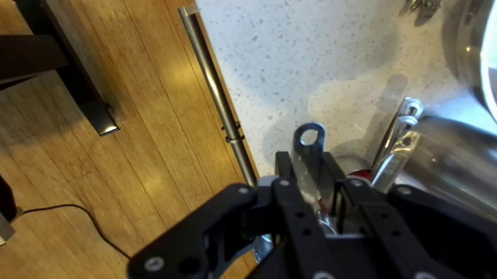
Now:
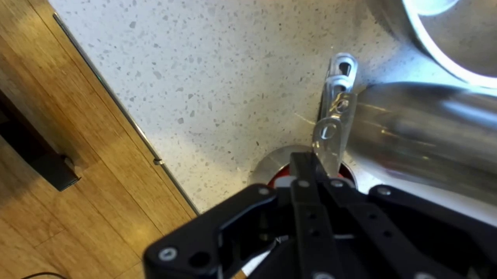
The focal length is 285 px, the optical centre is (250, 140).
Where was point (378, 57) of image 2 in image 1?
[440, 94]
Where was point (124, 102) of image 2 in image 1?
[232, 96]
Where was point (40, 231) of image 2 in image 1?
[75, 168]
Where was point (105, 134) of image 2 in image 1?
[147, 92]
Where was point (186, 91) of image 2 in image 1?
[280, 95]
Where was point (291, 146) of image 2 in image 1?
[350, 155]
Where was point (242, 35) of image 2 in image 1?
[335, 59]
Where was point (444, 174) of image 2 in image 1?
[477, 205]
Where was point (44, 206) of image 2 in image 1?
[82, 146]
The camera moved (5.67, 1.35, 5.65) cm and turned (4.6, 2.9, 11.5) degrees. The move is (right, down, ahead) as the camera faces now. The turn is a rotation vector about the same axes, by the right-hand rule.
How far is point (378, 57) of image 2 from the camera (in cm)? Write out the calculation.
In image 1: (440, 94)
Lens distortion: small
With the camera's turn undone = (440, 94) rotated by (-4.6, -2.9, -11.5) degrees = (407, 84)
Disparity in x = 407 - 378 = 29 px
Pixels from centre = 407 - 250 = 157 px
Depth = (focal length * move right - pixels from centre * move ahead) / disparity = (285 * 5.67 - 157 * 5.65) / 29 = (1615.95 - 887.05) / 29 = 728.9 / 29 = 25.1 cm
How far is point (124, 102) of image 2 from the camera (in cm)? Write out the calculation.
In image 1: (232, 96)
Lens distortion: small
With the camera's turn undone = (232, 96) rotated by (-4.6, -2.9, -11.5) degrees = (212, 125)
Disparity in x = 212 - 124 = 88 px
Pixels from centre = 212 - 250 = -38 px
Depth = (focal length * move right - pixels from centre * move ahead) / disparity = (285 * 5.67 - (-38) * 5.65) / 88 = (1615.95 - (-214.7)) / 88 = 1830.65 / 88 = 20.8 cm
